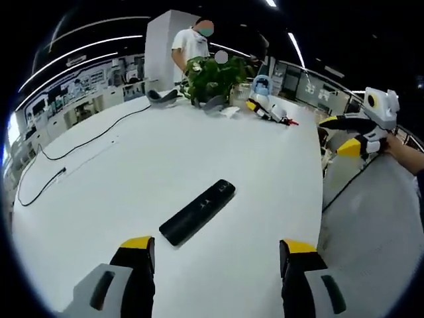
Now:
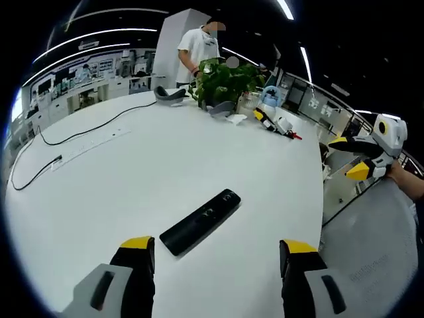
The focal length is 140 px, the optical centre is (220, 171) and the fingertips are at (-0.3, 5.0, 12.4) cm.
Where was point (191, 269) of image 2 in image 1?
[191, 260]
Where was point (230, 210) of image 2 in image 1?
[226, 199]
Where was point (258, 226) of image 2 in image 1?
[254, 214]
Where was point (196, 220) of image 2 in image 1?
[193, 211]
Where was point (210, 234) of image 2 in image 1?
[207, 222]
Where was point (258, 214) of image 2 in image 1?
[254, 202]
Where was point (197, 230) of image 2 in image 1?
[194, 219]
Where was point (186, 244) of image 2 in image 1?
[184, 233]
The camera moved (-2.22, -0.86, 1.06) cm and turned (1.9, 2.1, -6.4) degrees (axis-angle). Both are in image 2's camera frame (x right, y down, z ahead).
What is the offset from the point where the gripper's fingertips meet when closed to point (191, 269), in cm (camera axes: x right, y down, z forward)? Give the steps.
Same point in image 1: (191, 260)
Lens distortion: too large to triangulate
Depth by eye: about 14.9 cm
Right of the camera: about -3.7 cm
Down from the camera: about 12.8 cm
Offset = (right, down, depth) - fingertips = (-3.7, 12.8, 14.9) - (-0.3, 5.0, 12.4) = (-3.4, 7.8, 2.5) cm
Between the fingers? no
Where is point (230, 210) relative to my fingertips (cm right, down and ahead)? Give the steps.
Same point in image 1: (226, 199)
Lens distortion: small
With the camera's turn undone = (226, 199) rotated by (-1.9, -2.1, 6.4) degrees = (217, 204)
Disparity in x = 217 - 230 = -13 px
Pixels from centre = 217 - 220 = -3 px
Depth = (focal length * move right - pixels from centre * move ahead) / disparity = (140 * (-2.22) - (-3) * 1.06) / (-13) = (-310.8 - (-3.18)) / (-13) = -307.62 / (-13) = 23.7 cm
Right of the camera: about 1.9 cm
Down from the camera: about 6.7 cm
Offset = (right, down, depth) - fingertips = (1.9, 6.7, 23.7) - (-0.3, 5.0, 12.4) = (2.2, 1.7, 11.3) cm
Between the fingers? no
